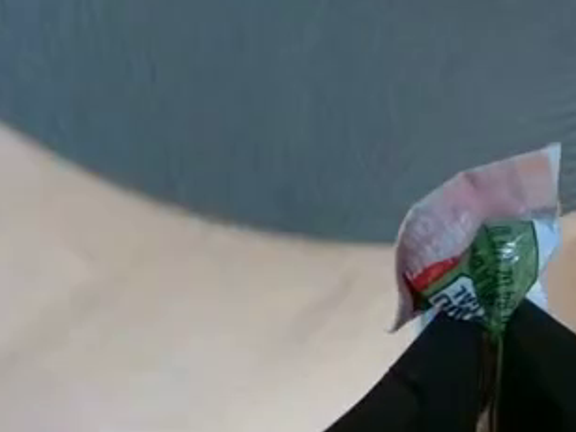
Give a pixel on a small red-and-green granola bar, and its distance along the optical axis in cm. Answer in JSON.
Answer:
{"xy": [483, 244], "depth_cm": 9.1}

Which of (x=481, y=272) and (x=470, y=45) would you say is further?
(x=470, y=45)

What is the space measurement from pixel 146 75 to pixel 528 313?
11.8 centimetres

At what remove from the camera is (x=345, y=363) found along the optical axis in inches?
8.61

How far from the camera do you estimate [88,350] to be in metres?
0.192

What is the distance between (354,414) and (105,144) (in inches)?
4.92

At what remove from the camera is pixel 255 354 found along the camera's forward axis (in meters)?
0.208

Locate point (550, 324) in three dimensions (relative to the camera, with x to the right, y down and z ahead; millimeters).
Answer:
(38, 16, 83)

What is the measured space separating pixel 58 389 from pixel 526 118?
171 mm

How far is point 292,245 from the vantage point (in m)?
0.197

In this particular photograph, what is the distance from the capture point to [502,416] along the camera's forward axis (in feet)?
0.272

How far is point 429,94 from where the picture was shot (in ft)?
0.613

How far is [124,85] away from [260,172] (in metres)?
0.043

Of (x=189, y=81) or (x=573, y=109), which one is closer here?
(x=189, y=81)

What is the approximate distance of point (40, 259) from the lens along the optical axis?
180 mm

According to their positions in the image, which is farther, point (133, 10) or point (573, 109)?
point (573, 109)

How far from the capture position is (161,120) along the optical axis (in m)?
0.171

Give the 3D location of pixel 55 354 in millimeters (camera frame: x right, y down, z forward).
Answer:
(-66, 40, 190)
